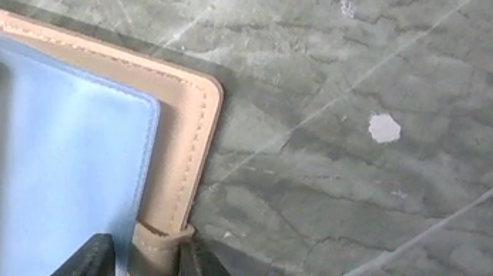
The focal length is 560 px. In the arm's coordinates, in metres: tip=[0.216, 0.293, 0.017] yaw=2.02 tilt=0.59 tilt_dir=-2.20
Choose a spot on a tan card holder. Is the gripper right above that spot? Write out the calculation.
Tan card holder: at (188, 94)
Going straight down, the gripper lands at: (157, 242)
Gap right in the picture ≈ 0.008 m
Gap up in the picture ≈ 0.039 m
Picture right, in the arm's axes = (cos(yaw), sin(yaw)) = (cos(2.02), sin(2.02)) = (-0.434, 0.901)
Picture up, in the arm's axes = (-sin(yaw), cos(yaw)) = (-0.901, -0.434)
Move = gap right · picture right + gap up · picture up = 0.008 · (-0.434, 0.901) + 0.039 · (-0.901, -0.434) = (-0.039, -0.010) m
Target = tip + move = (0.216, 0.293) + (-0.039, -0.010) = (0.177, 0.283) m
Length of the move = √((-0.039)² + (-0.010)²) = 0.040 m
Lined up (within 0.02 m)? 0.040 ≥ 0.02, so no
